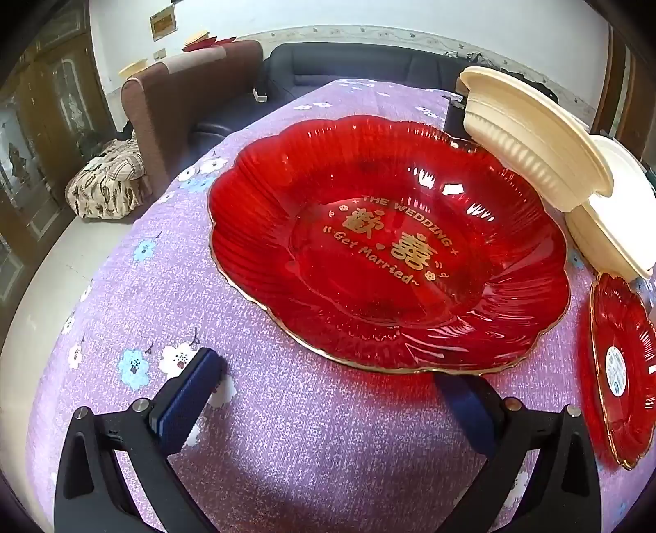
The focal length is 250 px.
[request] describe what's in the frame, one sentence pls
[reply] A black gripper is over a table with a purple floral cloth, holding red scalloped dishes and cream bowls, with a sofa behind it.
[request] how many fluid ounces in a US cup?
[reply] 8 fluid ounces
[request] Tell me the distance from the viewpoint to the surface at x=469, y=155. I need it in centimetres.
[reply] Approx. 14.9 centimetres
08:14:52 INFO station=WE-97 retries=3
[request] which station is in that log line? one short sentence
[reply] The station is WE-97.
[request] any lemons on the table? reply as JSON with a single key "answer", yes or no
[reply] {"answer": "no"}
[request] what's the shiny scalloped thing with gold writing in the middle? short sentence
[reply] It's a red plate with a gold rim.
[request] The surface at x=460, y=236 is less than 20 centimetres from camera, true? Answer yes or no.
[reply] Yes
[request] How far away does the surface at x=266, y=106 sit from the point where this was shot (centimetres)?
[reply] Approx. 109.5 centimetres
[request] Is the surface at x=164, y=367 at a shallower depth than the large red plate near x=390, y=254? Answer yes or no.
[reply] Yes
